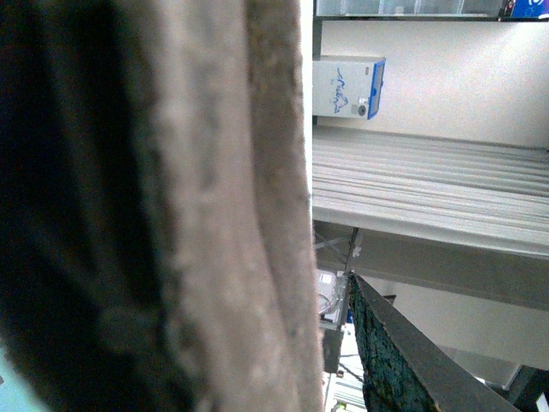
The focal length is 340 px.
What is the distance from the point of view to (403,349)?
0.07m

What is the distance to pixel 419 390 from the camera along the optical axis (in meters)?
0.06

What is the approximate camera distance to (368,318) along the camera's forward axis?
84 millimetres

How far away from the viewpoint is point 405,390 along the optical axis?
6.8 cm

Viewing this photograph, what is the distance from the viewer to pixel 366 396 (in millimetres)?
85

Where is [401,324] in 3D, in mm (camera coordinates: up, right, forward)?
(-26, 29, 77)

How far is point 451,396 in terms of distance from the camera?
0.195ft

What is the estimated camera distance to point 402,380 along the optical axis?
0.07 metres

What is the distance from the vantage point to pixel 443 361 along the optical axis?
6.7 centimetres

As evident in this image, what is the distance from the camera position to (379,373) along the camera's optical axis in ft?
0.25
